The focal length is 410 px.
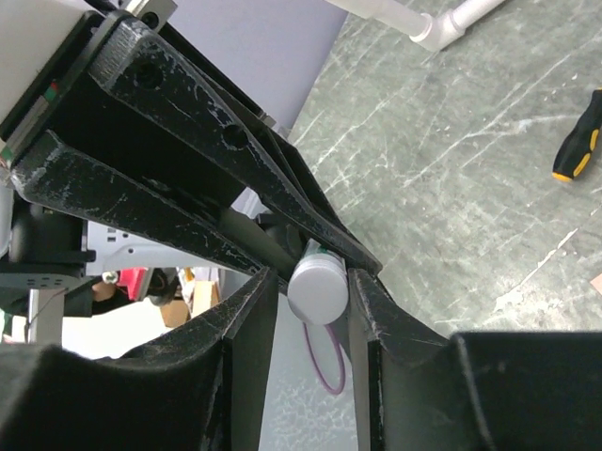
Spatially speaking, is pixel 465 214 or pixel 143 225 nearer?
pixel 143 225

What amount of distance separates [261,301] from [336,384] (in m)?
0.544

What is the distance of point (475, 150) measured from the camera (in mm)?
452

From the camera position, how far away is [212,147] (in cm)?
14.2

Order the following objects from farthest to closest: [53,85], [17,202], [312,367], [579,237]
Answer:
[312,367] → [17,202] → [579,237] → [53,85]

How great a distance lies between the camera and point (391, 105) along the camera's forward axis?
0.571 meters

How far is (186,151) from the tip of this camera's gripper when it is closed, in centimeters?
6.4

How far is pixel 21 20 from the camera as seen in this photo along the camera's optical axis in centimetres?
11.7

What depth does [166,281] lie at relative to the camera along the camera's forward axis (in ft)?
5.286

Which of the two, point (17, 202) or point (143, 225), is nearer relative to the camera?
point (143, 225)

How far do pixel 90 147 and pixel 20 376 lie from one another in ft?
0.382

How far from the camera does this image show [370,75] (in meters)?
0.613

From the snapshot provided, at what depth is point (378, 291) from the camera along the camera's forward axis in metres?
0.111

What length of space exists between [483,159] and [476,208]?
0.181 ft

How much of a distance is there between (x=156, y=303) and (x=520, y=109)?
171.9 cm

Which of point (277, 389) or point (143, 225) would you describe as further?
point (277, 389)

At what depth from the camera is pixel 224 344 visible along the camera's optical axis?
0.263 feet

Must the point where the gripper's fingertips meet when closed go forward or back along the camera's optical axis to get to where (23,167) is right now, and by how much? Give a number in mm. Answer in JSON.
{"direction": "back", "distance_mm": 21}

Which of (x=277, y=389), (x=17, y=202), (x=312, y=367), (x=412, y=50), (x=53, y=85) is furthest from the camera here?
(x=277, y=389)

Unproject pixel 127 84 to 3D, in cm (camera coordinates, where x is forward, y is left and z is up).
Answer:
(12.1, 5.0, 4.1)

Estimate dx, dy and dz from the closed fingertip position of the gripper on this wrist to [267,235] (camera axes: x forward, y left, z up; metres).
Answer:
(0.018, 0.018, 0.014)

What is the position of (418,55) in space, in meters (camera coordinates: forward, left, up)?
(0.536, -0.158, 0.228)

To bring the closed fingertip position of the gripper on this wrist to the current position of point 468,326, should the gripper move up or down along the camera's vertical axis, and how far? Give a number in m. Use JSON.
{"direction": "down", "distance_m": 0.094}

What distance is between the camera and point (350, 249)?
0.165 meters

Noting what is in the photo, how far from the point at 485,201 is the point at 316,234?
1.118 ft

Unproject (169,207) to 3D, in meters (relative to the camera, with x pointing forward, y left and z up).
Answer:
(0.146, 0.046, 0.006)

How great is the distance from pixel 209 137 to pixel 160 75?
2.4cm
